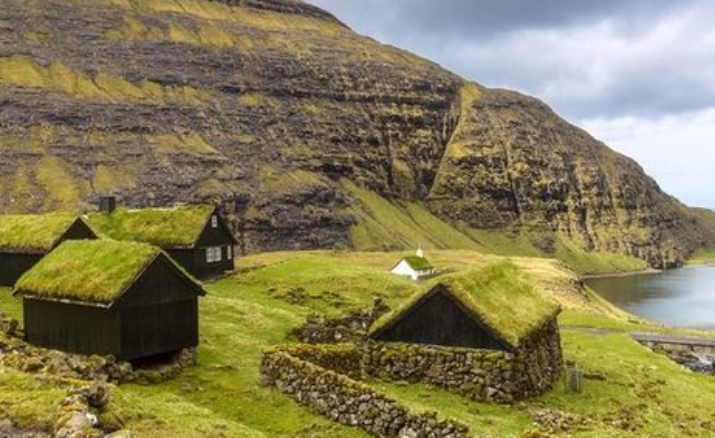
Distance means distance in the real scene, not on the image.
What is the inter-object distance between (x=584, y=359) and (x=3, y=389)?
111ft

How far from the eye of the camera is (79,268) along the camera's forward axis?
3391 centimetres

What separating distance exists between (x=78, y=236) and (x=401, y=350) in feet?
85.2

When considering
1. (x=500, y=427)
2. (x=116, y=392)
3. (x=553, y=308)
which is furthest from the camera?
(x=553, y=308)

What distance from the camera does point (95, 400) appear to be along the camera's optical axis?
20036 millimetres

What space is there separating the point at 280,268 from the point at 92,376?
47882 millimetres

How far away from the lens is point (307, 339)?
1723 inches

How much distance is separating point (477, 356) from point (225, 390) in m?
10.7

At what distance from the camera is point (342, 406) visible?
26.2 meters

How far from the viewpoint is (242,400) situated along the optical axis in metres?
29.0

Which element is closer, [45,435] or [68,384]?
[45,435]

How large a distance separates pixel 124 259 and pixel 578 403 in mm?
21781

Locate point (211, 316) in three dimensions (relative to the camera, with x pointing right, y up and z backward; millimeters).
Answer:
(-8961, -5974, -44993)

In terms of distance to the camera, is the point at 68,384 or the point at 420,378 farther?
the point at 420,378

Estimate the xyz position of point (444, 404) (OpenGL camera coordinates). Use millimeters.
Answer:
(3570, -7568, -29956)

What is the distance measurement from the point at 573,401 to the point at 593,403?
2.98 feet

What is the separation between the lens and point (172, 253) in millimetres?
64534

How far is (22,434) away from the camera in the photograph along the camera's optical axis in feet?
61.5

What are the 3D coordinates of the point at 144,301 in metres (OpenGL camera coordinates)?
(-9.38, -3.61, -32.36)

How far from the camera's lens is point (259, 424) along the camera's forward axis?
26205 millimetres

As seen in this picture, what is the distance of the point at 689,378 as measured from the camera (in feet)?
156

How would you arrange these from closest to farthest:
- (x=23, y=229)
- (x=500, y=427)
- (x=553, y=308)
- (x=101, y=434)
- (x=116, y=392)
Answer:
(x=101, y=434) < (x=116, y=392) < (x=500, y=427) < (x=553, y=308) < (x=23, y=229)
